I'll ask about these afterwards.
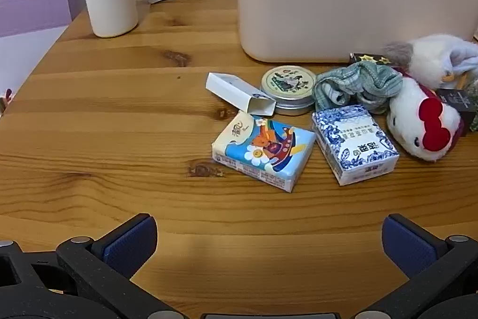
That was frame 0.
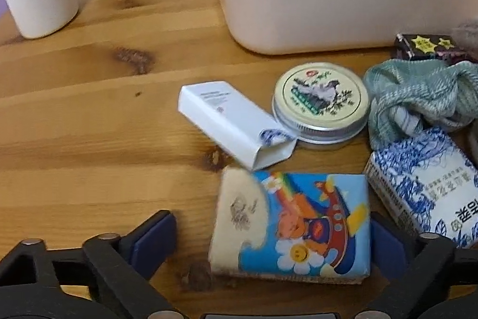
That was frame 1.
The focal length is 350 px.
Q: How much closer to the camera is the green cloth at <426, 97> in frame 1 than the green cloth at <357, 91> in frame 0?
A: 130 mm.
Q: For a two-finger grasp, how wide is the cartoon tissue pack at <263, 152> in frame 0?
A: 65 mm.
